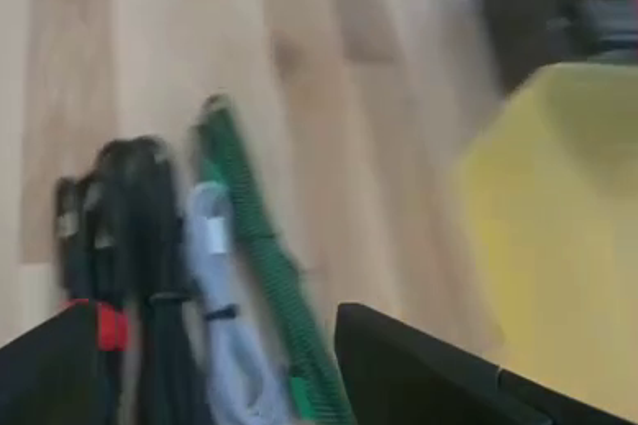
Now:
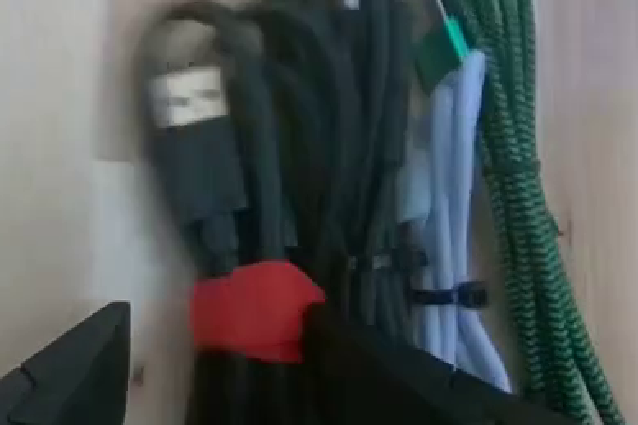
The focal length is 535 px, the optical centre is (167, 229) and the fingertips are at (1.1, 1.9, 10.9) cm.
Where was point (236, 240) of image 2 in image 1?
[82, 288]
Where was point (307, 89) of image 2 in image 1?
[116, 212]
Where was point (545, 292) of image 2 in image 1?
[281, 305]
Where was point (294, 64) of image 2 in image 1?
[111, 201]
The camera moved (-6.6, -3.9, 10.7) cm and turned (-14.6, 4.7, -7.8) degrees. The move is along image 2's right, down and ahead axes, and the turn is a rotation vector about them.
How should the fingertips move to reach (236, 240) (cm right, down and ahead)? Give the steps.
Match in image 1: (82, 288)
Lens distortion: small
Corrected for the turn = (82, 288) rotated by (14.6, -4.7, 7.8) degrees = (37, 136)
Shift in x = 37 - 236 = -199 px
Pixels from centre = 37 - 167 = -130 px
Depth = (focal length × move right - pixels from centre × move ahead) / shift = (535 × (-6.6) - (-130) × 10.7) / (-199) = (-3531 - (-1391)) / (-199) = -2140 / (-199) = 10.8 cm
Right of the camera = (x - centre x) × depth / focal length = (236 - 167) × 10.8 / 535 = 1.4 cm
Down from the camera = (y - centre y) × depth / focal length = (240 - 229) × 10.8 / 535 = 0.2 cm
Offset = (right, down, depth) - fingertips = (1.4, 0.2, 10.8) - (1.1, 1.9, 10.9) = (0.3, -1.7, -0.1) cm
Between the fingers? maybe
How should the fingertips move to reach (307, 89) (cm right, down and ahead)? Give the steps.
Match in image 1: (116, 212)
Lens distortion: small
Corrected for the turn = (116, 212) rotated by (14.6, -4.7, 7.8) degrees = (81, 60)
Shift in x = 81 - 307 = -226 px
Pixels from centre = 81 - 167 = -86 px
Depth = (focal length × move right - pixels from centre × move ahead) / shift = (535 × (-6.6) - (-86) × 10.7) / (-226) = (-3531 - (-920.2)) / (-226) = -2610.8 / (-226) = 11.6 cm
Right of the camera = (x - centre x) × depth / focal length = (307 - 167) × 11.6 / 535 = 3.0 cm
Down from the camera = (y - centre y) × depth / focal length = (89 - 229) × 11.6 / 535 = -3.0 cm
Offset = (right, down, depth) - fingertips = (3.0, -3.0, 11.6) - (1.1, 1.9, 10.9) = (1.9, -4.9, 0.7) cm
Between the fingers? no
